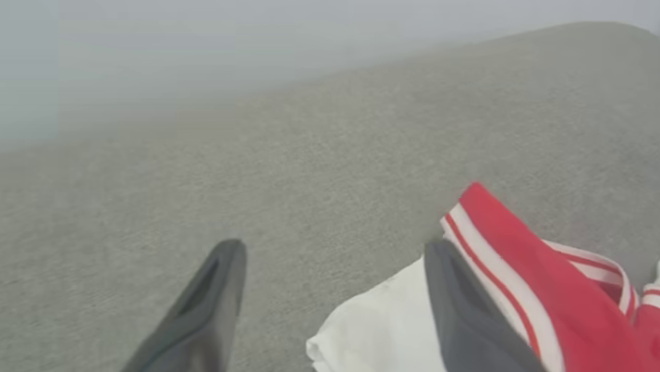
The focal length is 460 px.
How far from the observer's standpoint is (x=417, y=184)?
1.014 ft

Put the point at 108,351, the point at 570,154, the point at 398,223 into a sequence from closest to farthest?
the point at 108,351 < the point at 398,223 < the point at 570,154

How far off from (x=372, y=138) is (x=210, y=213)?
13.5 centimetres

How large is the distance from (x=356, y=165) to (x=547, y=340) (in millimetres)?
168

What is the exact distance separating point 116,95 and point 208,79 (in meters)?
0.104

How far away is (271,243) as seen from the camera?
0.877ft

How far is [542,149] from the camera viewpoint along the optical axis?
345 millimetres

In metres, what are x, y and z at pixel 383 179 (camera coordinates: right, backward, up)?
(0.036, -0.312, 0.005)

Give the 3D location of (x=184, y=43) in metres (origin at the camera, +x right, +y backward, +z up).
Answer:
(-0.162, -0.520, 0.158)

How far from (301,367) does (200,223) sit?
111 mm

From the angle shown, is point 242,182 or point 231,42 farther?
point 231,42

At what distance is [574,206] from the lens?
0.302m

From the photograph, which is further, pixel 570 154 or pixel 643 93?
pixel 643 93

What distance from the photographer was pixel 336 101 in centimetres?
38.9

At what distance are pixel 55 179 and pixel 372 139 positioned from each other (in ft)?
0.725

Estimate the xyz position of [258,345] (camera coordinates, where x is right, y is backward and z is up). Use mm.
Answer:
(-36, -222, -80)

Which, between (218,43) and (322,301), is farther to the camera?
(218,43)

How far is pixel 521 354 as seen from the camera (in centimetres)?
7.0

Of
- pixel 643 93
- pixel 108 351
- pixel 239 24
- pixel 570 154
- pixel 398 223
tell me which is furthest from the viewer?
pixel 239 24

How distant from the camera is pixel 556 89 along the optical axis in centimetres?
41.3

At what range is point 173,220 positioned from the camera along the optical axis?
278 mm

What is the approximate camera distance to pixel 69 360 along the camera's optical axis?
214mm

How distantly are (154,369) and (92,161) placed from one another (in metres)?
0.293
